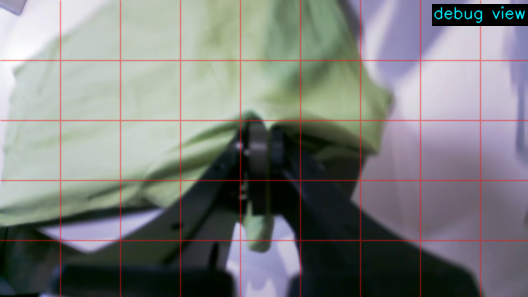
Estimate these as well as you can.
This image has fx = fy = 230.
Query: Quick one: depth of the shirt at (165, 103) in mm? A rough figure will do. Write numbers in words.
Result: two hundred fifty-one millimetres
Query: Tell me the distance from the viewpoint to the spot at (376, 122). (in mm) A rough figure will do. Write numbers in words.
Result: one hundred eighty millimetres
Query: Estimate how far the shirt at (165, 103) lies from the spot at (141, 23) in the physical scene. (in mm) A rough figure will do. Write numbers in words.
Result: one hundred fifty-one millimetres
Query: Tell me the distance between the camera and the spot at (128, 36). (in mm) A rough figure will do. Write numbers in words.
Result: three hundred eleven millimetres
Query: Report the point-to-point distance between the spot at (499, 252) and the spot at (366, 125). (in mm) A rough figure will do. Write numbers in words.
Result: one hundred nineteen millimetres
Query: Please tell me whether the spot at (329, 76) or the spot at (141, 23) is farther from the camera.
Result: the spot at (141, 23)
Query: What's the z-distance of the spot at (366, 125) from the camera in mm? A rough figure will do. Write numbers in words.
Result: one hundred seventy-eight millimetres
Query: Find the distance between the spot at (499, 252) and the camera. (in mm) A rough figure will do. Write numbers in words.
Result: one hundred forty-six millimetres
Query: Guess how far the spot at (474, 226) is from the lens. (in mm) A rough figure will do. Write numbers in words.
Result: one hundred fifty-three millimetres
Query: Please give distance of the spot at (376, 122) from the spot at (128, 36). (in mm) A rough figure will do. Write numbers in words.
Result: three hundred thirty-five millimetres
